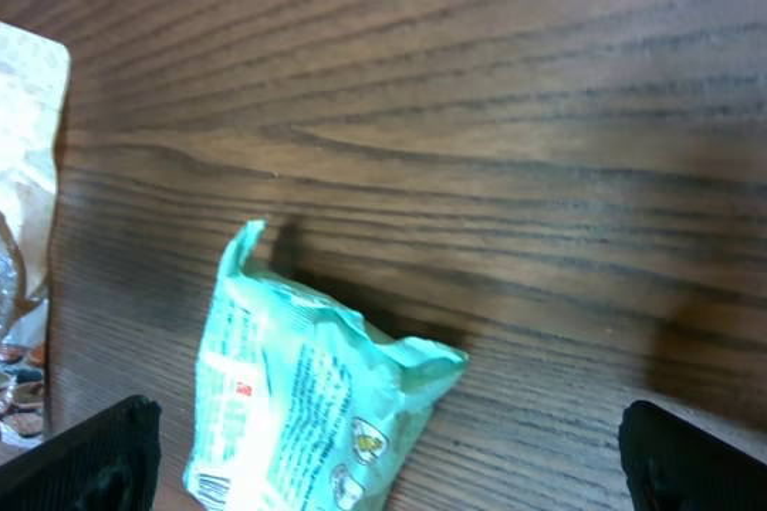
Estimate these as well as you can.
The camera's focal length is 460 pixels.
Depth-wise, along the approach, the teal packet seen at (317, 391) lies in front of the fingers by 2.3 centimetres.
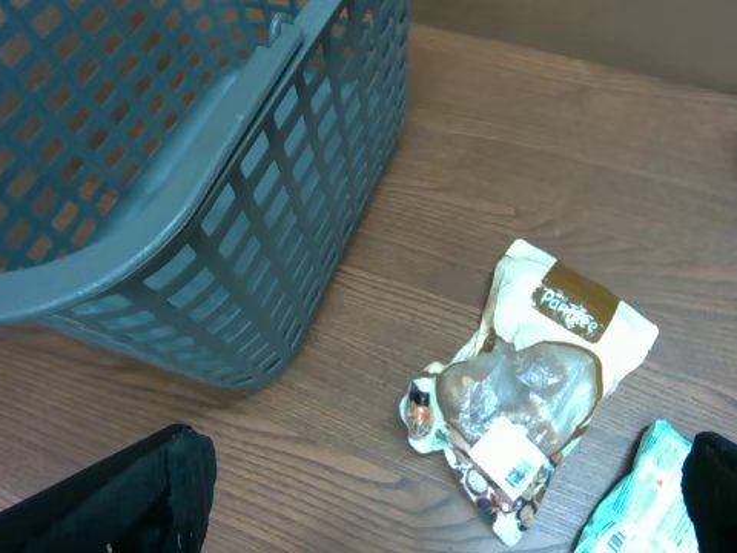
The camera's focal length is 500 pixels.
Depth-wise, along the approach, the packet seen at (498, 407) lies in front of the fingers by 23.3 centimetres.
